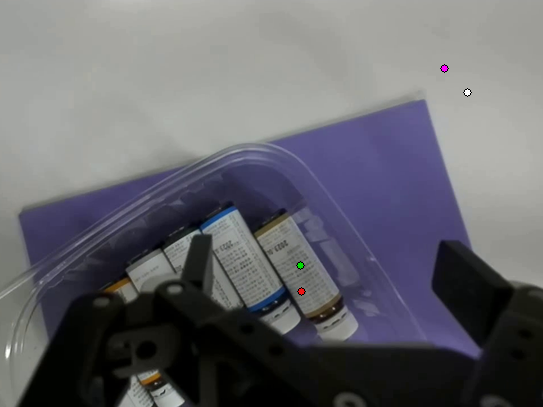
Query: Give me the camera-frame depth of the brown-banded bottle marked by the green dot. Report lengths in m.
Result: 0.227 m
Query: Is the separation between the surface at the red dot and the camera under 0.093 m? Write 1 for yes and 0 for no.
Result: 0
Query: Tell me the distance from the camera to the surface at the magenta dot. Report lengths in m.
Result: 0.257 m
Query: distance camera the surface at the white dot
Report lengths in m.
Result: 0.256 m
